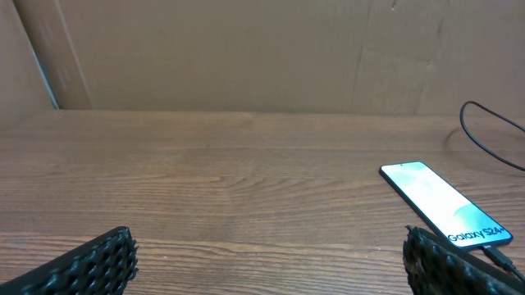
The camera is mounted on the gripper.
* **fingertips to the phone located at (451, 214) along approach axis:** 18.5 centimetres
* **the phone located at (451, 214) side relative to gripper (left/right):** right
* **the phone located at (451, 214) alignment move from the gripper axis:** 23.2 centimetres to the right, 14.3 centimetres down
